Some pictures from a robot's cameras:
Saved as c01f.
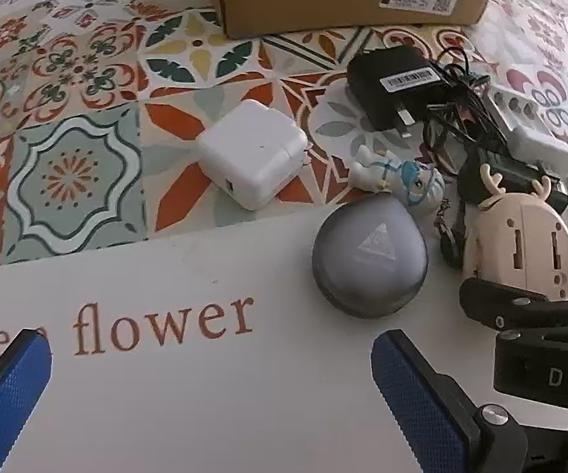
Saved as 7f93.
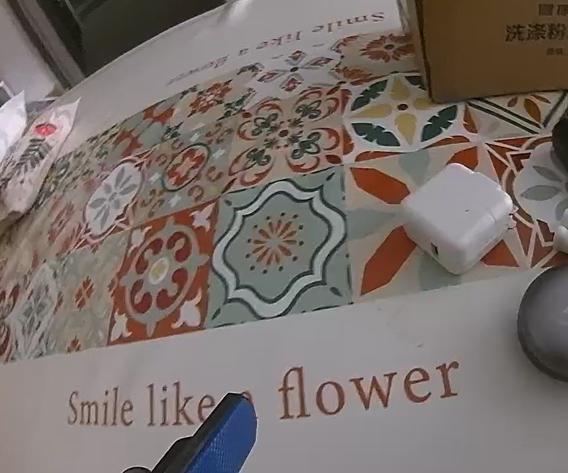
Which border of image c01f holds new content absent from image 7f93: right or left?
Right
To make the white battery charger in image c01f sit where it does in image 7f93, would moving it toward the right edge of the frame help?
Yes
